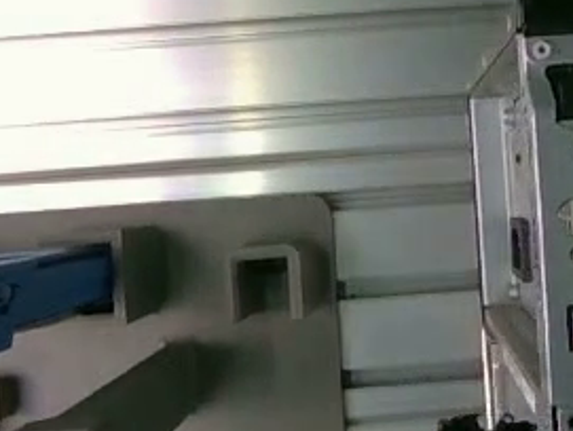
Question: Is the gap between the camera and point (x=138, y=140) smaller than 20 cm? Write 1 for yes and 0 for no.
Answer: 0

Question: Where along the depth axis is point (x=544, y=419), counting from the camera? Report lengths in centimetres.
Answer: approx. 20.4 cm

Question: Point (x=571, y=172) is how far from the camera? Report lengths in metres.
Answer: approx. 0.193 m

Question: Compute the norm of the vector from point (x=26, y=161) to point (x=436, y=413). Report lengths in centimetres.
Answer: approx. 21.2 cm

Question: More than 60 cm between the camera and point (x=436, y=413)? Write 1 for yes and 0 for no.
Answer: 0

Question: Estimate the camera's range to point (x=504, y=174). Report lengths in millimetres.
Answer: approx. 350 mm

